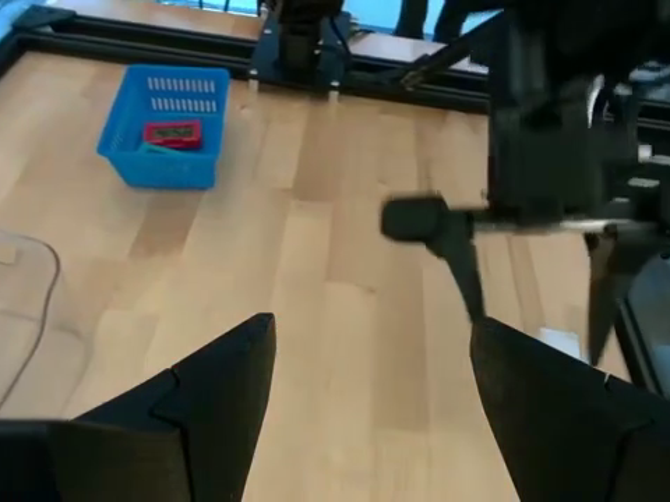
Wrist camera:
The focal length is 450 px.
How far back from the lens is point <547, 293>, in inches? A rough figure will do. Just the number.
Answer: 18
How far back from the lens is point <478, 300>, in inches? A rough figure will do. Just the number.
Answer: 11
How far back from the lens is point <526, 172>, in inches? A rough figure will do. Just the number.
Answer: 9
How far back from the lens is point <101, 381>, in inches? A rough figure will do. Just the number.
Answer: 14
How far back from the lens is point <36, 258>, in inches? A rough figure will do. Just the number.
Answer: 16
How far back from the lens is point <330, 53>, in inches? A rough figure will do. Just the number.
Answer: 24
